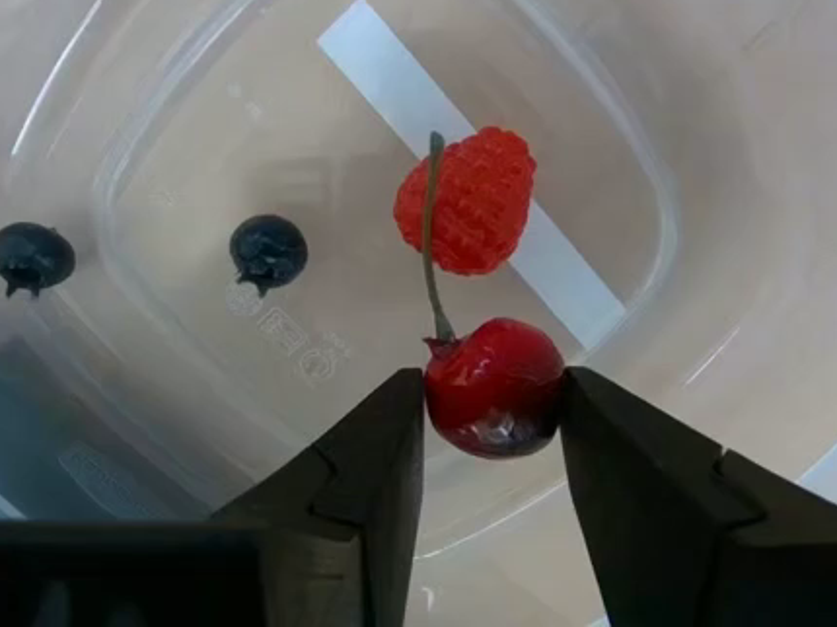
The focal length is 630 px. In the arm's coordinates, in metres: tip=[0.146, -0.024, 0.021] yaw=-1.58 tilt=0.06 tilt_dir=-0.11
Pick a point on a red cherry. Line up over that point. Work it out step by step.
Red cherry: pixel (495, 378)
Spot straight below the gripper: (476, 393)
Gap right in the image ≈ 0.001 m
Gap up in the image ≈ 0.009 m
Image right, in the arm's axes = (cos(yaw), sin(yaw)) = (cos(-1.58), sin(-1.58)) = (-0.009, -1.000)
Image up, in the arm's axes = (-sin(yaw), cos(yaw)) = (1.000, -0.009)
Move = gap right · image right + gap up · image up = 0.001 · (-0.009, -1.000) + 0.009 · (1.000, -0.009) = (0.009, -0.001) m
Goal = tip + move = (0.146, -0.024) + (0.009, -0.001) = (0.155, -0.025) m
Distance to move = √(0.009² + (-0.001)²) = 0.009 m
Already lined up (within 0.02 m)? 0.009 < 0.02, so yes
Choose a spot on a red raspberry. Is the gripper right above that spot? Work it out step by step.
Red raspberry: pixel (466, 199)
Spot straight below the gripper: (476, 393)
Gap right in the image ≈ -0.002 m
Gap up in the image ≈ 0.032 m
Image right, in the arm's axes = (cos(yaw), sin(yaw)) = (cos(-1.58), sin(-1.58)) = (-0.009, -1.000)
Image up, in the arm's axes = (-sin(yaw), cos(yaw)) = (1.000, -0.009)
Move = gap right · image right + gap up · image up = -0.002 · (-0.009, -1.000) + 0.032 · (1.000, -0.009) = (0.032, 0.002) m
Goal = tip + move = (0.146, -0.024) + (0.032, 0.002) = (0.178, -0.022) m
Distance to move = √(0.032² + 0.002²) = 0.032 m
Lined up (within 0.02 m)? 0.032 ≥ 0.02, so no
